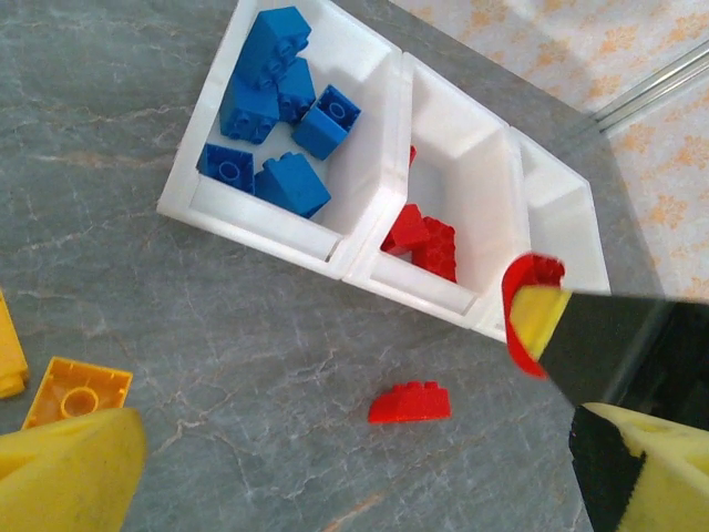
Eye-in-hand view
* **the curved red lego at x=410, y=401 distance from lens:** 0.279 m.
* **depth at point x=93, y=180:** 0.251 m.
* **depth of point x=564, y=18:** 0.591 m.
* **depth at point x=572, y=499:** 0.376 m.
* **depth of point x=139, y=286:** 0.244 m.
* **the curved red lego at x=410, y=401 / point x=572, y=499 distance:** 0.216 m.
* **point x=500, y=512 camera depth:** 0.327 m.
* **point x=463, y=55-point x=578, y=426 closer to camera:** Point x=578, y=426.
